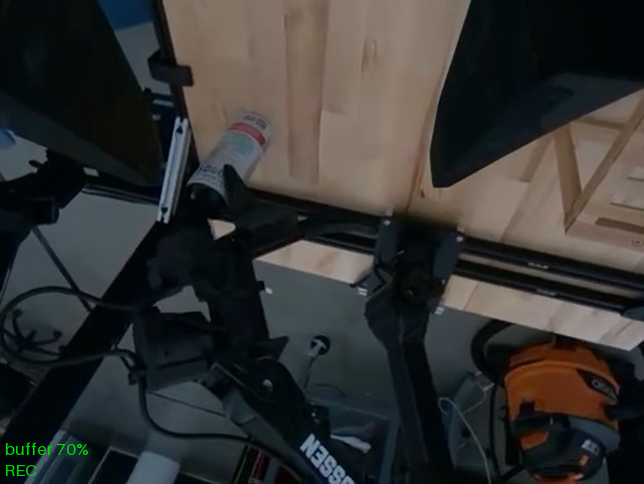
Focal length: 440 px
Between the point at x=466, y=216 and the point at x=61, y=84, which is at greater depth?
point at x=466, y=216
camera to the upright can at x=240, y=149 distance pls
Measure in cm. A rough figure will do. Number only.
54
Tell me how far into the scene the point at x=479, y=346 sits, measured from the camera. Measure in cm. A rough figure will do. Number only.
235
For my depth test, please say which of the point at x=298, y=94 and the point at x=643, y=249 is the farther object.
point at x=298, y=94
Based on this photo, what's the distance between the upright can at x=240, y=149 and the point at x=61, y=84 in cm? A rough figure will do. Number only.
48
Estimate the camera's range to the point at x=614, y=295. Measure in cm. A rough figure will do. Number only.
65
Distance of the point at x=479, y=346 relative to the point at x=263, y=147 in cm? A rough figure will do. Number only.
212
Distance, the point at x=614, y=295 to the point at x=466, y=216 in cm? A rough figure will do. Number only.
26
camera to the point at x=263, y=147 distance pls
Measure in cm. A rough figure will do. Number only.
58
